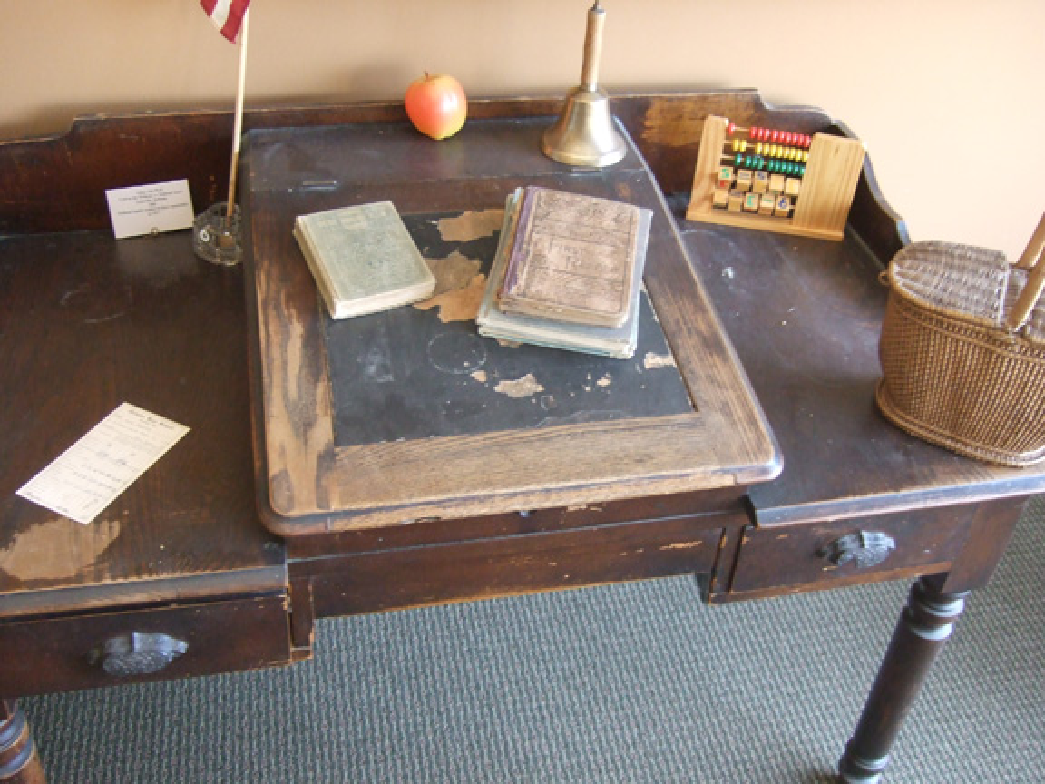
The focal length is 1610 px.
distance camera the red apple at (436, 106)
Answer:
approximately 1.99 meters
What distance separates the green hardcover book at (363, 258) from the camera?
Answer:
approximately 1.80 meters
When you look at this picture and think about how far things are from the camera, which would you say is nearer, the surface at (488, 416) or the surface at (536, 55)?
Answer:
the surface at (488, 416)
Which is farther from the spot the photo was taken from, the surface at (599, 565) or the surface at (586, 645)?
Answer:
the surface at (586, 645)
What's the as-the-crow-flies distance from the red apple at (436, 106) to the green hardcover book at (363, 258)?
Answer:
approximately 0.29 meters
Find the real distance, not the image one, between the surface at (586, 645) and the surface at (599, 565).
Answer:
approximately 0.64 meters
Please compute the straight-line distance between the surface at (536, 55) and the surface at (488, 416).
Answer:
approximately 0.63 meters
